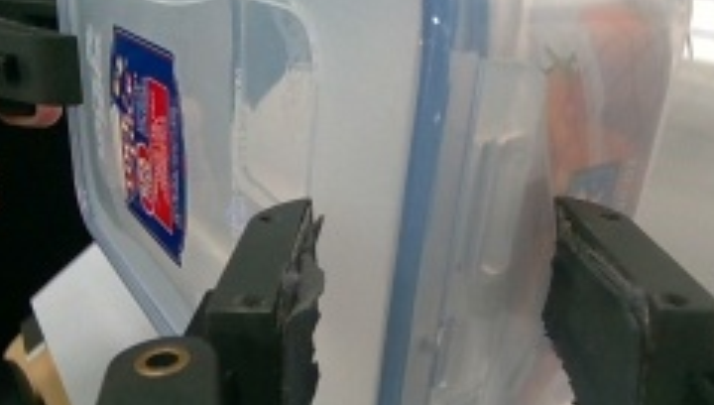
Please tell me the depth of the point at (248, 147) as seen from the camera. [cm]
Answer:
I'd say 14.9 centimetres.
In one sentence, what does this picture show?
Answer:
It shows a close-up of a clear plastic container with a blue seal and a blue and red label, positioned between two dark gripper fingers.
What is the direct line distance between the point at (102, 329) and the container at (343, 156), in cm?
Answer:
Just about 44.2 centimetres.
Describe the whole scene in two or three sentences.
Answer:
A clear plastic container with a blue seal and a blue and red label fills most of the view, tilted on its side, with something orange-red visible through its plastic. Two dark gripper fingers with ragged, worn pads reach in from the bottom on either side of part of the container. The background is black on the left and pale on the right, with another dark piece at the upper left edge.
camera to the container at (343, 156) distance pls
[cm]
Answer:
Somewhere near 10.1 centimetres.
